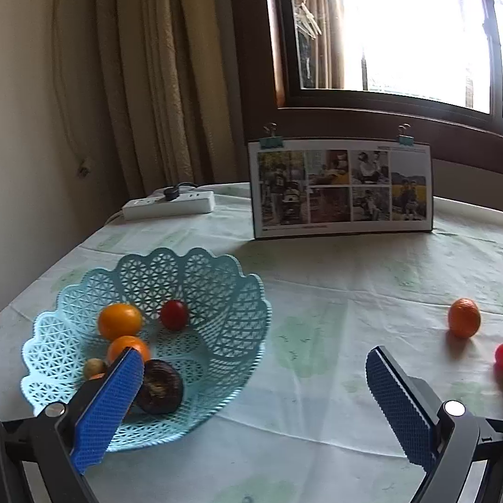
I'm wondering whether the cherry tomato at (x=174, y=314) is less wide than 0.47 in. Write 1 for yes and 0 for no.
0
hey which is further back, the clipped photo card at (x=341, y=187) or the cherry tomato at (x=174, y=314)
clipped photo card
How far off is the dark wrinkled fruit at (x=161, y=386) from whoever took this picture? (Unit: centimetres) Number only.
18.9
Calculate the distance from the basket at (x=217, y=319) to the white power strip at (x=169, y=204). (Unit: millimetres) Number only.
327
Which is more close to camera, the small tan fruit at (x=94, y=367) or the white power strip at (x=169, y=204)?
small tan fruit
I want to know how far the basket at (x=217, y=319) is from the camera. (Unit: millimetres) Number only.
261
